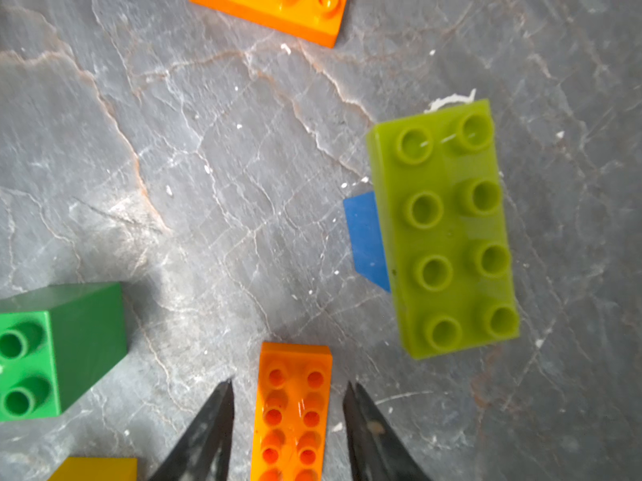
For a person facing the camera, which one is on their left, the orange brick @ (295, 368) or the green brick @ (432, 152)?
Answer: the green brick
From the camera's perspective, is 'to the right of the green brick @ (432, 152)' a wrong description of where the orange brick @ (295, 368) is?
Answer: yes
